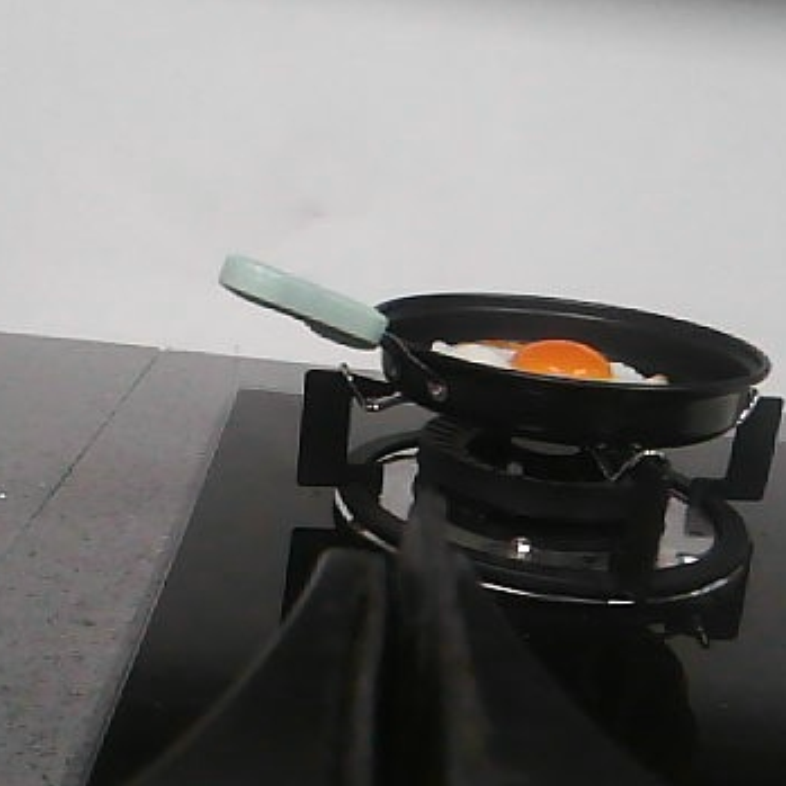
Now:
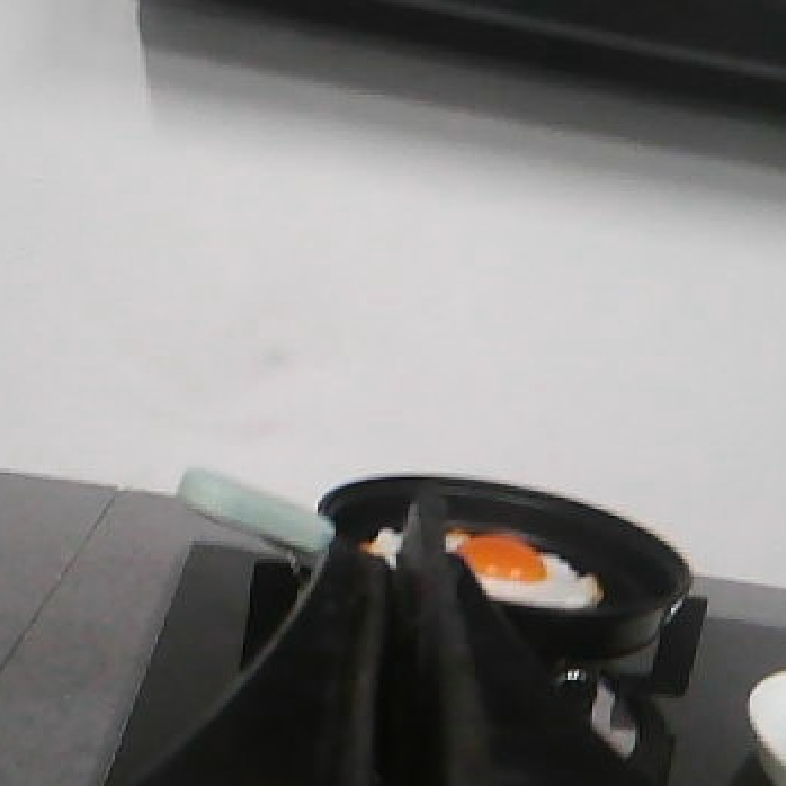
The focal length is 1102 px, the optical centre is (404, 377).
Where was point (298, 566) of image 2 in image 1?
[351, 374]
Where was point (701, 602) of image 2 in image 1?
[776, 404]
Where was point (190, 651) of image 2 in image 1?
[244, 476]
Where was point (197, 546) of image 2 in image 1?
[243, 391]
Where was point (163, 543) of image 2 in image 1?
[210, 392]
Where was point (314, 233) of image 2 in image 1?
[345, 67]
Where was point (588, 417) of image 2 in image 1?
[643, 251]
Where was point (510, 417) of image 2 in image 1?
[560, 255]
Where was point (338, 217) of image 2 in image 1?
[370, 48]
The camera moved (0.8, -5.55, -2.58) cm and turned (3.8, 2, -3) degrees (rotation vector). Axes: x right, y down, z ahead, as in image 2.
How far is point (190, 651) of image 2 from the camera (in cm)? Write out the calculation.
Same point in image 1: (244, 476)
Lens distortion: small
Corrected for the turn = (244, 476) rotated by (-3.8, -2, 3) degrees = (196, 541)
Parallax in y = 541 − 651 = -110 px
Pixels from centre = 541 − 377 = 164 px
Depth = (focal length × move down − pixels from centre × move ahead) / parallax = (1102 × (-5.55) − 164 × (-2.58)) / (-110) = (-6116.1 − (-423.12)) / (-110) = -5692.98 / (-110) = 51.8 cm
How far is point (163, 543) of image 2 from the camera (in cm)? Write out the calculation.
Same point in image 1: (210, 392)
Lens distortion: small
Corrected for the turn = (210, 392) rotated by (-3.8, -2, 3) degrees = (167, 454)
Parallax in y = 454 − 543 = -89 px
Pixels from centre = 454 − 377 = 77 px
Depth = (focal length × move down − pixels from centre × move ahead) / parallax = (1102 × (-5.55) − 77 × (-2.58)) / (-89) = (-6116.1 − (-198.66)) / (-89) = -5917.44 / (-89) = 66.5 cm
